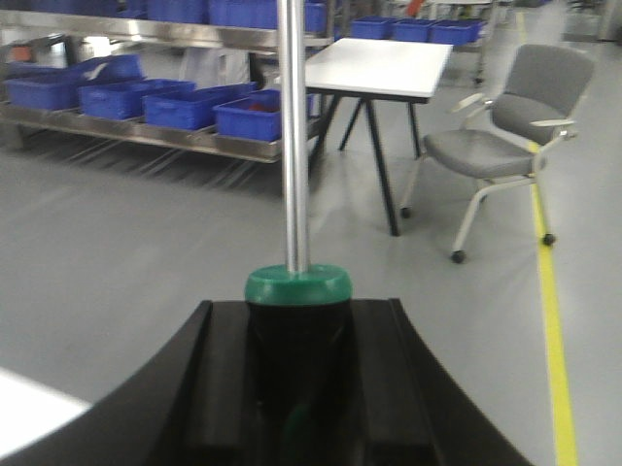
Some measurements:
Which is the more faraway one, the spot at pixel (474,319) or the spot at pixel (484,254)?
spot at pixel (484,254)
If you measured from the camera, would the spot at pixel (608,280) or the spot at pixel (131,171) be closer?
spot at pixel (608,280)
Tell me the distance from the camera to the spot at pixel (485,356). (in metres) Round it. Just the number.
1.6
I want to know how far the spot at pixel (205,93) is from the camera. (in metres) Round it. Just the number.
2.9
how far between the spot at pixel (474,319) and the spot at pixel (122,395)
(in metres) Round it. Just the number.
1.9
